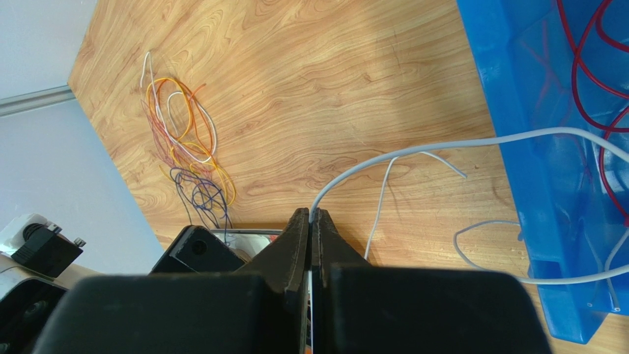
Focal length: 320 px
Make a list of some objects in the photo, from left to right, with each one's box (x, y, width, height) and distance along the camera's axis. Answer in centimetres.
dark blue wire: [170, 167, 62, 70], 53.9 cm
red cable: [557, 0, 72, 133], 16.2 cm

